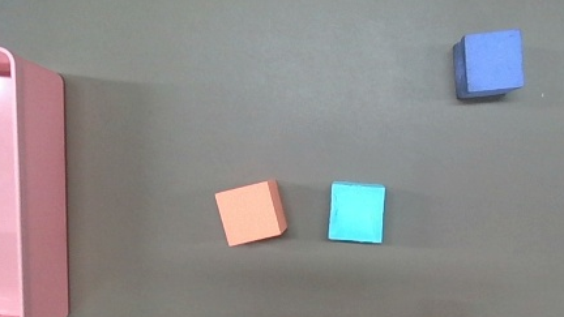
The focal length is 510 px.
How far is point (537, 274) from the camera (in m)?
0.619
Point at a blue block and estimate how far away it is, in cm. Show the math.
Location: (487, 58)
Opposite edges: (486, 33), (491, 95)
Size in pixels = √((491 − 486)² + (95 − 33)²) = 62 px
Real size ≈ 6.3 cm
Depth = focal length × real size / size in pixels = 510 × 6.3 / 62 = 51.8 cm
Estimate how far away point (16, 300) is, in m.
0.635
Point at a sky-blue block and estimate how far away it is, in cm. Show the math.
Location: (357, 208)
Opposite edges: (355, 242), (359, 183)
Size in pixels = √((359 − 355)² + (242 − 183)²) = 59 px
Real size ≈ 6.4 cm
Depth = focal length × real size / size in pixels = 510 × 6.4 / 59 = 55.3 cm
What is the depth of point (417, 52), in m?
0.581
